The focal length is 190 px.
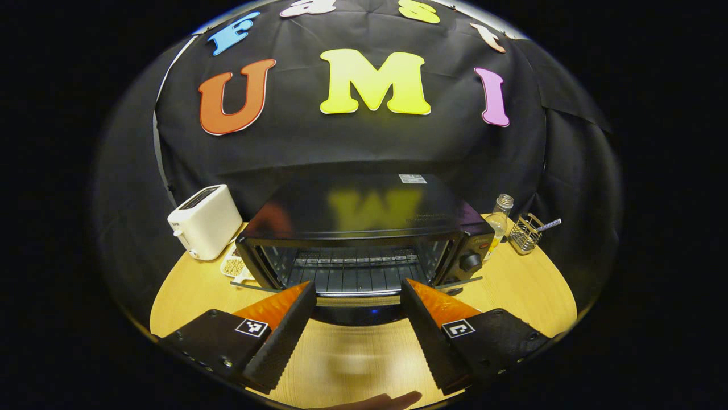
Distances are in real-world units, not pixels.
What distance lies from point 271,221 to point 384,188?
175mm

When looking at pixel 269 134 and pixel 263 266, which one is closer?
pixel 263 266

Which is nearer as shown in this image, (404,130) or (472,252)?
(472,252)

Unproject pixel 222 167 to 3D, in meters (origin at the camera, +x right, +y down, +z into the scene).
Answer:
(-0.461, -0.154, 0.458)

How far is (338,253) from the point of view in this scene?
34.3cm

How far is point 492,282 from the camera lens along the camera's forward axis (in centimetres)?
28.6

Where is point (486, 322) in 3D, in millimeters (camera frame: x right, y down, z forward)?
(64, 66, 58)

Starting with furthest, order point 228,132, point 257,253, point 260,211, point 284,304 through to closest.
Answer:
point 228,132, point 260,211, point 257,253, point 284,304

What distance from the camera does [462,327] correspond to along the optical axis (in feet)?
0.199

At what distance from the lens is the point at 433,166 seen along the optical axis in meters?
0.528

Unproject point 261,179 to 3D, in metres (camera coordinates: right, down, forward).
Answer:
(-0.310, -0.101, 0.501)

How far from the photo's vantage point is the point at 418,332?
3.42 inches

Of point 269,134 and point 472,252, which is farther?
point 269,134

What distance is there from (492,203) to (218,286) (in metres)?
0.969

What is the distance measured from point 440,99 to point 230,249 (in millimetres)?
768

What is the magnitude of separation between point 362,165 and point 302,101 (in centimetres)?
28.1

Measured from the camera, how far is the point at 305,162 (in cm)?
49.5

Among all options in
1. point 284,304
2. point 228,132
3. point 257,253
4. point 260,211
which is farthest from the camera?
point 228,132

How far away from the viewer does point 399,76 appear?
0.383m

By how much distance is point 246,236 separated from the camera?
0.572 feet

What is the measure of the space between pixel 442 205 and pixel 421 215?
46mm

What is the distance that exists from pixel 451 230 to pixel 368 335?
0.223 m

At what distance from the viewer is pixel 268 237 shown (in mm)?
173
